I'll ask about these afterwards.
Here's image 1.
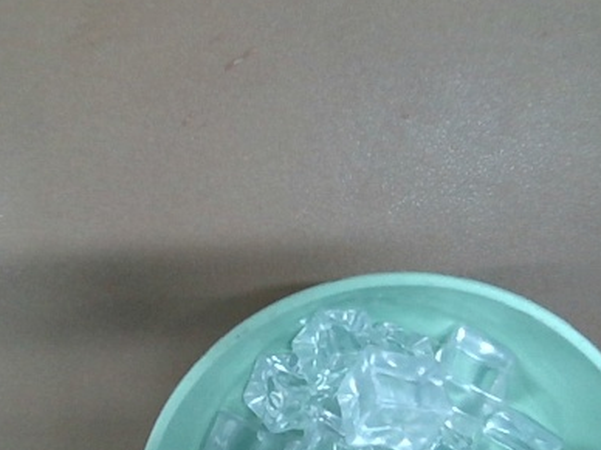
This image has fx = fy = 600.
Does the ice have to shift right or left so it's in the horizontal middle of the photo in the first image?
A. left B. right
A
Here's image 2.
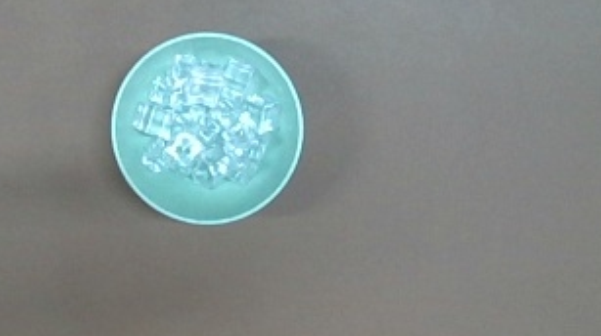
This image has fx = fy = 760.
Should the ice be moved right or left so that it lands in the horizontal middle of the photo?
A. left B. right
B
